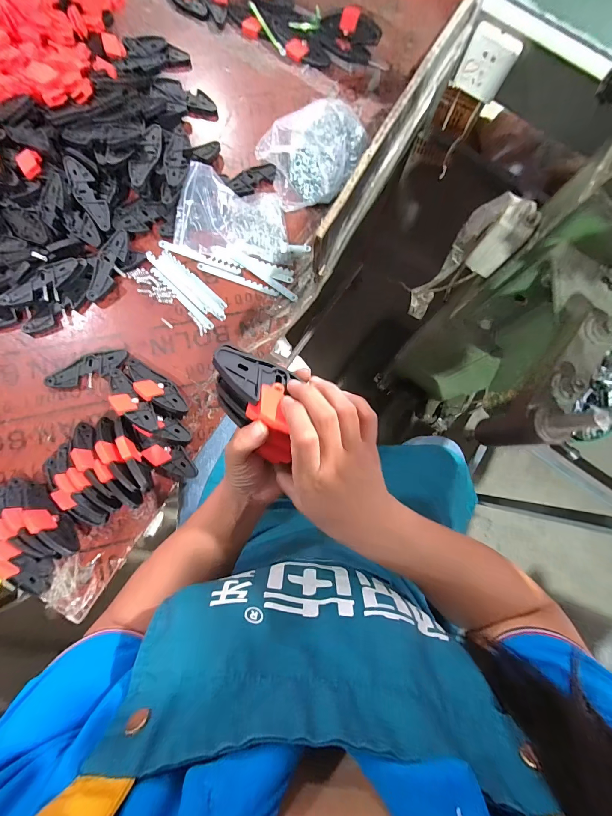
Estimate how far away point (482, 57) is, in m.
0.607
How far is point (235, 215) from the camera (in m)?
0.561
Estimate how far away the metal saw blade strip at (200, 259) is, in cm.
58.8
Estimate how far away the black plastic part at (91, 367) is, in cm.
53.8
